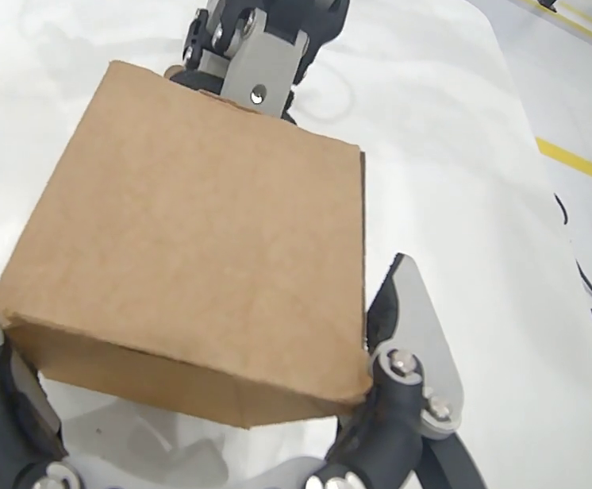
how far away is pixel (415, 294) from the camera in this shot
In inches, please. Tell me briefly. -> In this image, the depth of pixel (415, 294) is roughly 4.5 in.
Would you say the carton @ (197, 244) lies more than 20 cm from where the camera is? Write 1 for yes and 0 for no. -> 0
